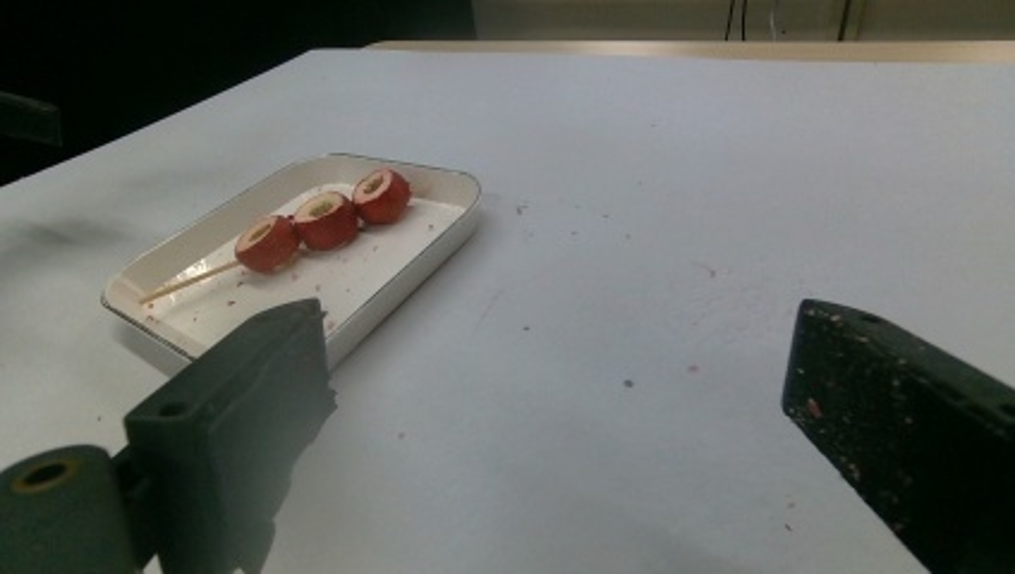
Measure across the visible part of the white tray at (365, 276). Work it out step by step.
True size ≈ 15.5 cm
Edge pixels: (176, 348), (458, 172)
Apparent size = √((458 - 176)² + (348 - 172)²) = 332 px
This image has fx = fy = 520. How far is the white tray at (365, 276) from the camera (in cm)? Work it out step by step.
Depth = focal length × true size / apparent size = 520 × 15.5 / 332 = 24.3 cm
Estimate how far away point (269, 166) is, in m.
0.377
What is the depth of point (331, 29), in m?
1.184
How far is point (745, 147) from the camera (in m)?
0.274
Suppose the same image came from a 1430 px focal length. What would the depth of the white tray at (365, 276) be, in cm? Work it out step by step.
Depth = focal length × true size / apparent size = 1430 × 15.5 / 332 = 66.8 cm
